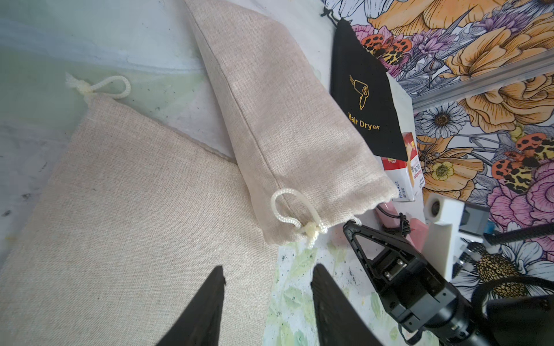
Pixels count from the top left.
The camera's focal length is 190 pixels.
camera depth of the surface at (x=477, y=21) (centimeters)	45
range to the surface at (x=317, y=131) (centimeters)	15
the surface at (x=158, y=130) observed depth (centimeters)	17
viewer distance to the surface at (x=327, y=134) (centimeters)	15
